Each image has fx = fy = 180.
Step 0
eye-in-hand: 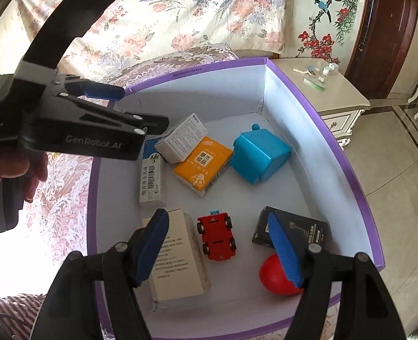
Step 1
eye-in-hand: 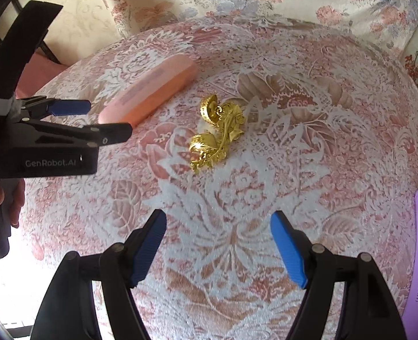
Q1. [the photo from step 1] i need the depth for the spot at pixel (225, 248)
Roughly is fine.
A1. Approximately 0.15 metres.

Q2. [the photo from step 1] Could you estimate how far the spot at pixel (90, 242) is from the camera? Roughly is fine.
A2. The spot at pixel (90, 242) sits about 0.14 metres away.

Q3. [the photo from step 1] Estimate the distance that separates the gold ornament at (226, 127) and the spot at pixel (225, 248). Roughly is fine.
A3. roughly 0.12 metres

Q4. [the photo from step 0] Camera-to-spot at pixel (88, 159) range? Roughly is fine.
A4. Its depth is about 0.35 metres.

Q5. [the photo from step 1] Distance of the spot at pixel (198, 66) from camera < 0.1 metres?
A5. No.

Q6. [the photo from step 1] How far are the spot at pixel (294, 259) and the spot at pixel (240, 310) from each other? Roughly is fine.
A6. About 0.11 metres.

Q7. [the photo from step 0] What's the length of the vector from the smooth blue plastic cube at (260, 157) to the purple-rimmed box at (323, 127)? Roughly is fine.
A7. Somewhere around 0.08 metres.

